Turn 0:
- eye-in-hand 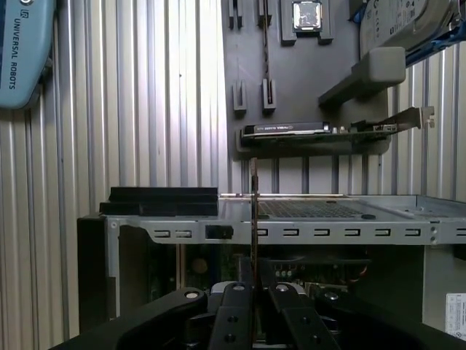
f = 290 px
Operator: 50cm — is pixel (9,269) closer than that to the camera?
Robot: Yes.
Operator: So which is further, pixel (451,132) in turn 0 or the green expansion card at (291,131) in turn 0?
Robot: Pixel (451,132) in turn 0.
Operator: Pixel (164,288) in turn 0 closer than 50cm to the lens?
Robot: Yes.
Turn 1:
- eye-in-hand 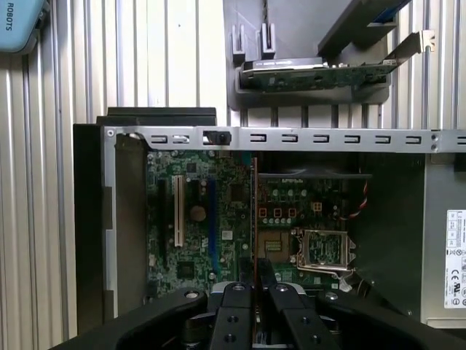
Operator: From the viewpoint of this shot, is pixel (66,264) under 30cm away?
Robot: No.
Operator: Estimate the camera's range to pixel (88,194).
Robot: 20.3cm.
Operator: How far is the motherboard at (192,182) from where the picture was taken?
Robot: 35.7cm.
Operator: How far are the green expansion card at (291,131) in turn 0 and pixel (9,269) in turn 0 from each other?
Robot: 39.8cm.
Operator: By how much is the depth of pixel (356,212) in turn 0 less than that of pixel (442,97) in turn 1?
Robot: 13.5cm.
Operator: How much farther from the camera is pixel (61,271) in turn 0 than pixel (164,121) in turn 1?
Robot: 15.3cm.
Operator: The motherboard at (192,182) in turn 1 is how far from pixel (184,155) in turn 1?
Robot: 3.5cm.
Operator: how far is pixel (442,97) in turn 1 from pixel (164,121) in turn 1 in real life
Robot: 36.3cm.
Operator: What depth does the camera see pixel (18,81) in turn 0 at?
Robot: 32.4cm.
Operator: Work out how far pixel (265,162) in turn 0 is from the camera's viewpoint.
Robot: 37.0cm.
